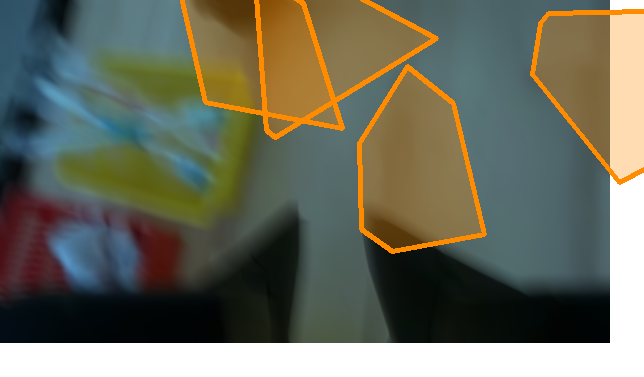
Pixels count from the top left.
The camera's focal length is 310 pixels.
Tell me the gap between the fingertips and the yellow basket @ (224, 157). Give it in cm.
13.1

